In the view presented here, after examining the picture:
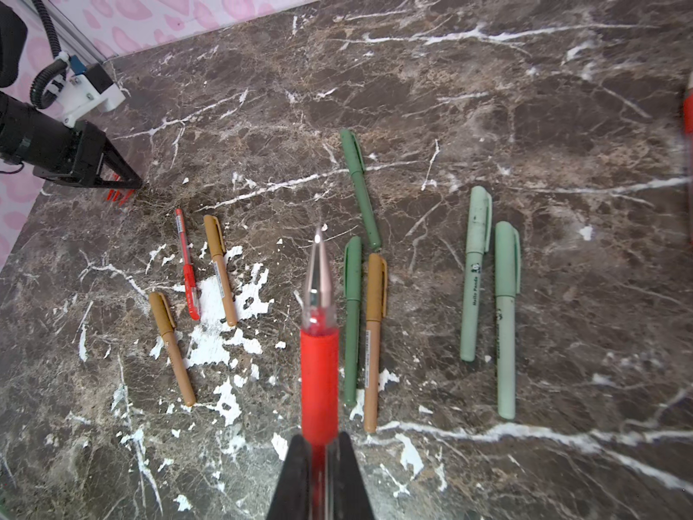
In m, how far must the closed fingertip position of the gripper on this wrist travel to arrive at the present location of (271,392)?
0.195

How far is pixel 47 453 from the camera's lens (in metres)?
0.308

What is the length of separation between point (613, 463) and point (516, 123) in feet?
0.833

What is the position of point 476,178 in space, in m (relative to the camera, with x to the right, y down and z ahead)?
(0.117, -0.070, 0.282)

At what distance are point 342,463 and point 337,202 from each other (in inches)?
10.24

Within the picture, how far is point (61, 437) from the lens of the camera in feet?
1.019

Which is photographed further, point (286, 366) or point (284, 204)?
point (284, 204)

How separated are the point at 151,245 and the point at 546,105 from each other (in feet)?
1.532

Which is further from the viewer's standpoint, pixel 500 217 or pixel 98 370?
pixel 98 370

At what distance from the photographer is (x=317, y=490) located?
82mm

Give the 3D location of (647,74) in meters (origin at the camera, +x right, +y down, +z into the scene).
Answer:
(0.250, -0.146, 0.273)

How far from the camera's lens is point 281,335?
0.282m

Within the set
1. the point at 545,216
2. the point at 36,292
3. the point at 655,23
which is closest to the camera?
the point at 545,216

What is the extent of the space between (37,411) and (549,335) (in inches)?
22.35

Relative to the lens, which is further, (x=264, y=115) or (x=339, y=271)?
(x=264, y=115)

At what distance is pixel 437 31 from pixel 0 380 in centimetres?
72.7

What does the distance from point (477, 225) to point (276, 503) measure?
0.786 feet

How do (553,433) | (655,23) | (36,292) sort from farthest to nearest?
(36,292), (655,23), (553,433)

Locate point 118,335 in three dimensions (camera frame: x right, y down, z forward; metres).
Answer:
(-0.286, 0.088, 0.336)

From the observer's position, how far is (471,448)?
219 millimetres

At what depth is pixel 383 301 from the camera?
0.263 m

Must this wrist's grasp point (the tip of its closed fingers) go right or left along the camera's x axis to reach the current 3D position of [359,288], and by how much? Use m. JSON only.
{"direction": "right", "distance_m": 0.022}

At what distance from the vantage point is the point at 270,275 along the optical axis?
30.7cm

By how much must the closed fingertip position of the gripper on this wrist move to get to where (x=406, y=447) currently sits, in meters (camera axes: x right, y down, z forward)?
(0.056, 0.083, 0.135)

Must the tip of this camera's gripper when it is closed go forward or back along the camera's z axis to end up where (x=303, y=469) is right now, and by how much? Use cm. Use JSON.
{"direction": "back", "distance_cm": 1.8}

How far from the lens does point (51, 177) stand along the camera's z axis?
0.324 m

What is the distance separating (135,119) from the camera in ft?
1.559
